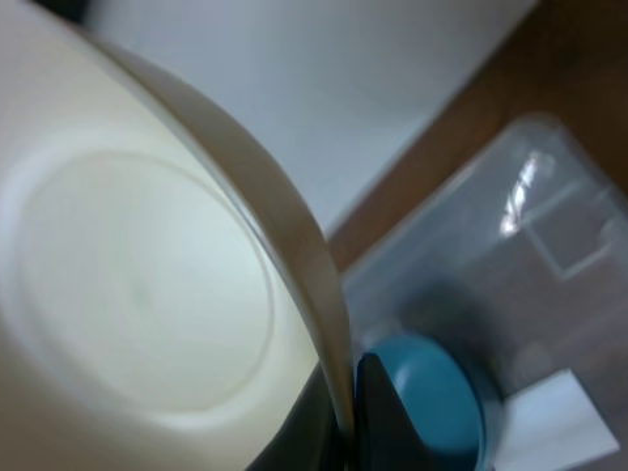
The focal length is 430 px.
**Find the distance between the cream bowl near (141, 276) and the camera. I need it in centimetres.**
13.9 centimeters

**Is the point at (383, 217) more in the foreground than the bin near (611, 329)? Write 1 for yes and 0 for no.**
0

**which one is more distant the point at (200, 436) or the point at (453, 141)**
the point at (453, 141)

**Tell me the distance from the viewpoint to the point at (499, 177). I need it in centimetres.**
44.9 centimeters

